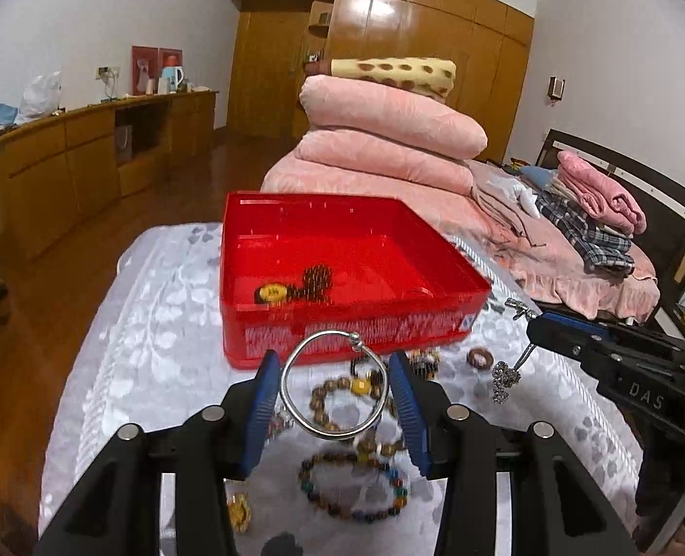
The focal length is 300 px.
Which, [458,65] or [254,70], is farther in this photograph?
[254,70]

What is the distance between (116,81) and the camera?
134.0cm

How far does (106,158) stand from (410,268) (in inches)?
67.78

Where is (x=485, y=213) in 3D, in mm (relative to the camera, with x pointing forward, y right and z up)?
(908, 480, 215)

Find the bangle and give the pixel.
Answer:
(333, 383)

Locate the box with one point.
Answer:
[335,343]

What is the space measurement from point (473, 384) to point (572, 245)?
1034 mm

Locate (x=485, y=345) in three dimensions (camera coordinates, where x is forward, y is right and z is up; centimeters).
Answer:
(30.1, 16.0, -7.4)

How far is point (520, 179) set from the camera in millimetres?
1911

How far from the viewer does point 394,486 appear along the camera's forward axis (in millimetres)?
164

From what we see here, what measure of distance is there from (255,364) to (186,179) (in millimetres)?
2087

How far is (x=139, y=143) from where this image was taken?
1612 millimetres

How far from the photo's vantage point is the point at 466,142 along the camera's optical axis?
0.876 metres

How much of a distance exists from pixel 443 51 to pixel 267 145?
2.289 meters

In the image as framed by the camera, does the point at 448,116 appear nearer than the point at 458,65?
Yes

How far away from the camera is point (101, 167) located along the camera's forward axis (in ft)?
3.795

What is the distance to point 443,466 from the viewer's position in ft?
0.203

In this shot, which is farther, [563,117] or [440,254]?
[563,117]

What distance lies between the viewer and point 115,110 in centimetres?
110.5
